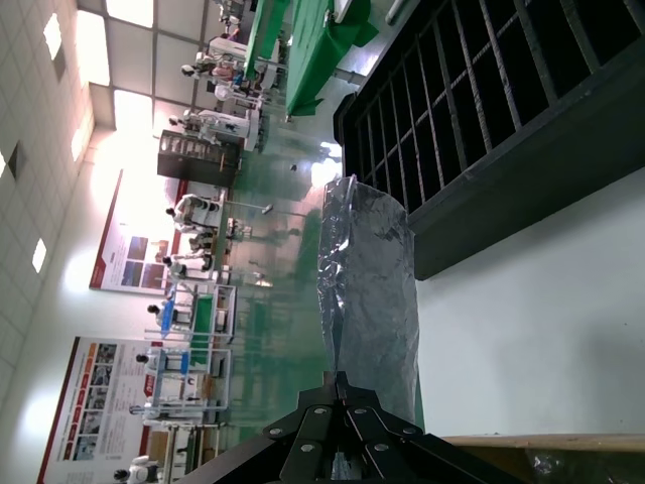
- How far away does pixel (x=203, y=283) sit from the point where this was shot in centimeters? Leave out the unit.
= 691
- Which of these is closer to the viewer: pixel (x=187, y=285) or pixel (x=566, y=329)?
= pixel (x=566, y=329)
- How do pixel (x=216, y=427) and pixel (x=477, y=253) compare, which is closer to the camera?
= pixel (x=477, y=253)
